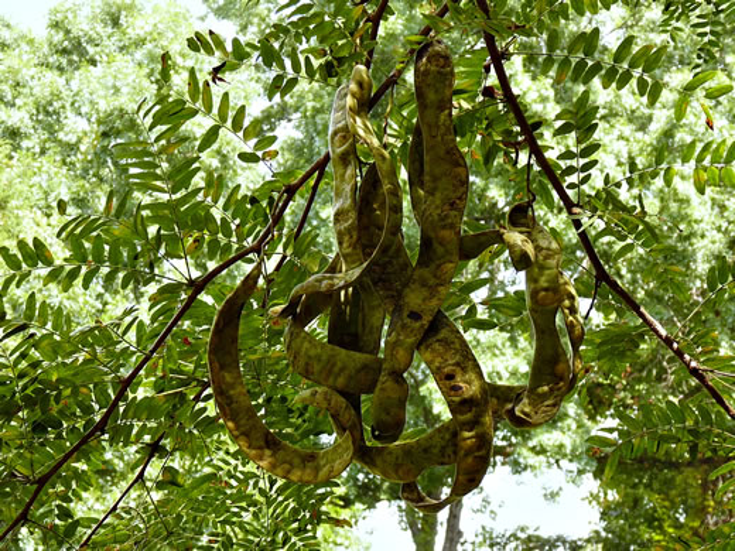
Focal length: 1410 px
how long is the twisted seed pod at column 433, row 236 actually, not in the image
Give it in centimeters. Number only.
Answer:
25.9
Can you estimate how wide the hanging pod cluster at column 404, row 304 actually is in centimeters? Number only.
Answer:
22.5
distance from the hanging pod cluster at column 404, row 304 to the twisted seed pod at column 433, row 236 in centimeters? Number only.
Answer:
4.9
Quick one: depth of the hanging pod cluster at column 404, row 304 in centimeters? Number only.
Answer:
92.6
